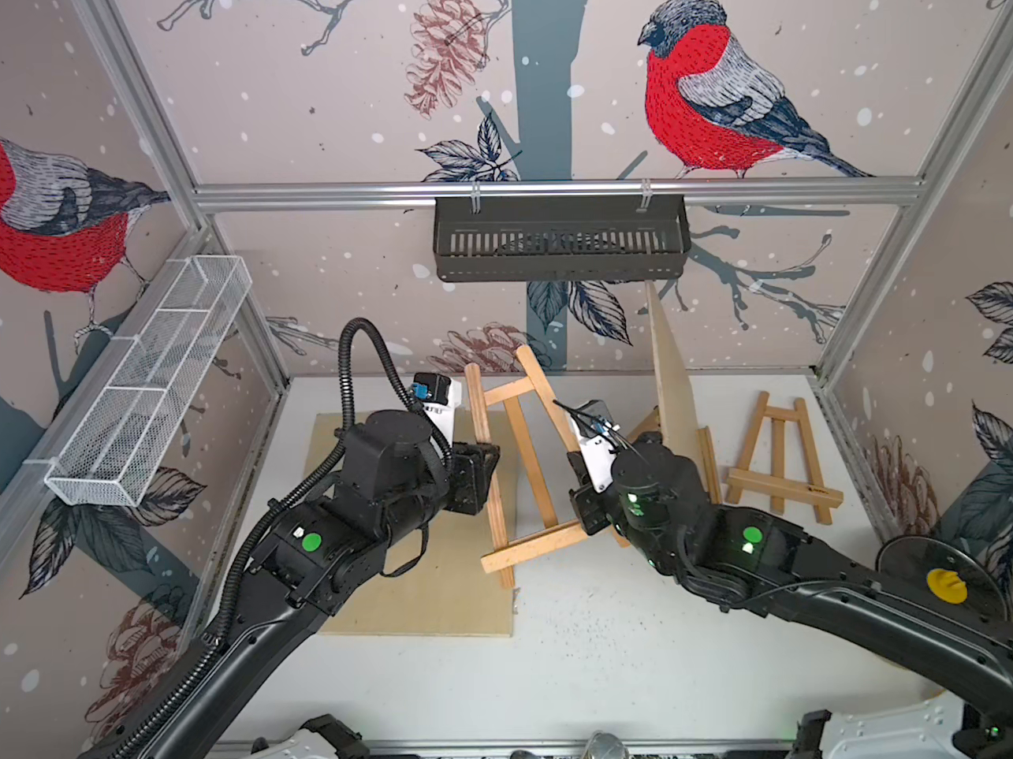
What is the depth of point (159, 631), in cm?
88.0
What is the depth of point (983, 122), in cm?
84.0
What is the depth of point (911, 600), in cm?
44.0
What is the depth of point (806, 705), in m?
0.825
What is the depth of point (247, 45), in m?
0.796
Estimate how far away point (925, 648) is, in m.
0.426
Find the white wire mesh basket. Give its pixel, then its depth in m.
(106, 462), 0.706 m
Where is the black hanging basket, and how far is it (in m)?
(486, 239), 1.078 m
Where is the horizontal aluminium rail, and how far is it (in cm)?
(646, 197), 91.6 cm
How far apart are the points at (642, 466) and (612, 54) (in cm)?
65.8
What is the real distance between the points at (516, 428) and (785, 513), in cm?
56.9
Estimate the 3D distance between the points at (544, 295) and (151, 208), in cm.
66.9
